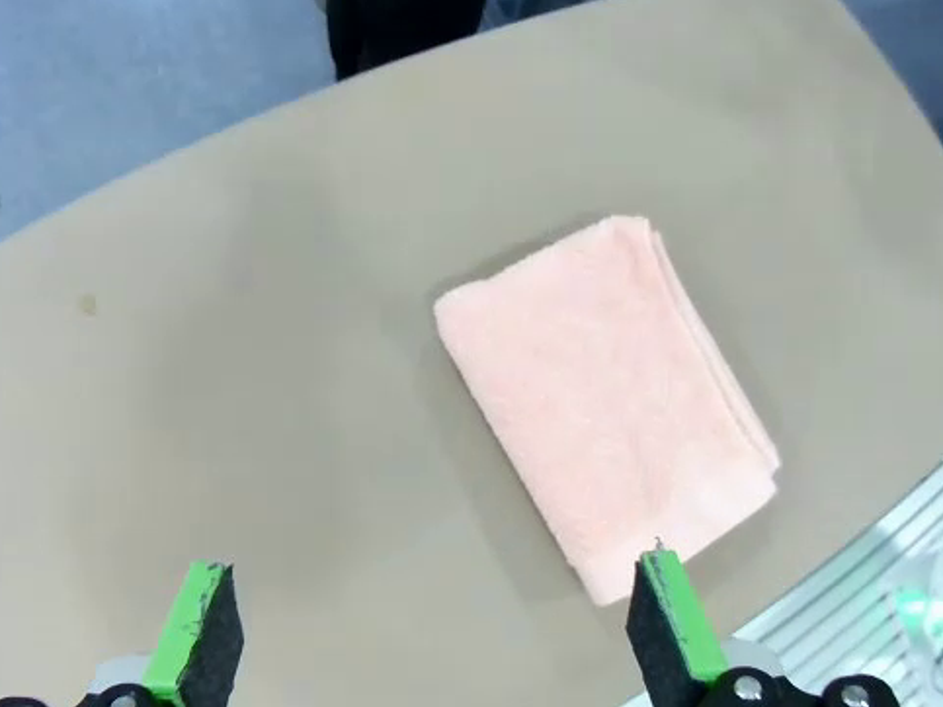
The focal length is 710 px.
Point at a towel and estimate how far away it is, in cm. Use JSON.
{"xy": [606, 407], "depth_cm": 51.8}
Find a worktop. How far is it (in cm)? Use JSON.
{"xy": [168, 428], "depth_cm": 54.1}
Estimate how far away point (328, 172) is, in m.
0.599
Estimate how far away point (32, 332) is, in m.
0.544
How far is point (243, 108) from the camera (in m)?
1.562
